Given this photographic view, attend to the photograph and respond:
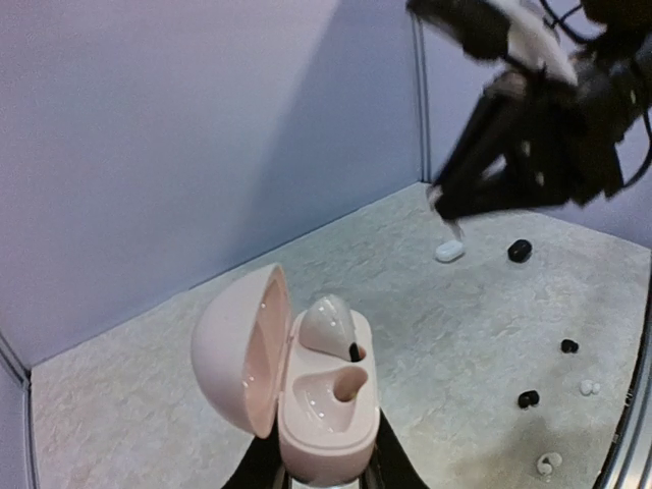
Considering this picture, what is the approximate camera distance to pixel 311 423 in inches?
2.50

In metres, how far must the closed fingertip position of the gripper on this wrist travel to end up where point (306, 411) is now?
0.032

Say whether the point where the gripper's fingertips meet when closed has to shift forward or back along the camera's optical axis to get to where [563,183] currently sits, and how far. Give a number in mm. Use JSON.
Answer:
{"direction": "forward", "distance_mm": 65}

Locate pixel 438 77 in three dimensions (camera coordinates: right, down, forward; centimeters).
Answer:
(33.9, -47.4, 90.1)

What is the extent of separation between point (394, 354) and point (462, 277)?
0.218m

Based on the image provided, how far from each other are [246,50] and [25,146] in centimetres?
44.3

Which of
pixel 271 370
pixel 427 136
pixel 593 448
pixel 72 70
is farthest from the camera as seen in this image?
pixel 427 136

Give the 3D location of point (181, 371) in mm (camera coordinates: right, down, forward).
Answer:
(-208, 194, 460)

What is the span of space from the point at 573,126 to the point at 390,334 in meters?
0.401

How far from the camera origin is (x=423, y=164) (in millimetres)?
1061

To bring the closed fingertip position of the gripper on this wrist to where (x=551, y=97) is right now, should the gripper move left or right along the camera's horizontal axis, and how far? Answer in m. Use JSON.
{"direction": "right", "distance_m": 0.117}

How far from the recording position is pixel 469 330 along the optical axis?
466 mm

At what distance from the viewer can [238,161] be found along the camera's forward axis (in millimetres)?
670

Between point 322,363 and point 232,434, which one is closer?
point 322,363

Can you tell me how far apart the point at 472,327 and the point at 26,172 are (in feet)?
2.439

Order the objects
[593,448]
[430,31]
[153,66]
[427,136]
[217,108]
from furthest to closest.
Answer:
[427,136] > [430,31] > [217,108] > [153,66] > [593,448]

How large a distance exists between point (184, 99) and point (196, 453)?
1.847ft

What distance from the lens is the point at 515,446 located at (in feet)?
0.954

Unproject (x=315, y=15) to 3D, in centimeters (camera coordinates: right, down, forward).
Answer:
(-1.7, -50.3, 66.8)

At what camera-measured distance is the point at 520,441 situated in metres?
0.295

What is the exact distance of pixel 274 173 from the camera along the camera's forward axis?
73.1 centimetres

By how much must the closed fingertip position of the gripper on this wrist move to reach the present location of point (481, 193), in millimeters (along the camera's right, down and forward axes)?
(89, -79, 89)

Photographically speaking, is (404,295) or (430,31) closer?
(404,295)

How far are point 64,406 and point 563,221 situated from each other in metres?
1.077

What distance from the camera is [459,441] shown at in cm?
31.6

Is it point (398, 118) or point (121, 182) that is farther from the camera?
point (398, 118)

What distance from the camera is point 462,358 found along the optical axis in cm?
42.4
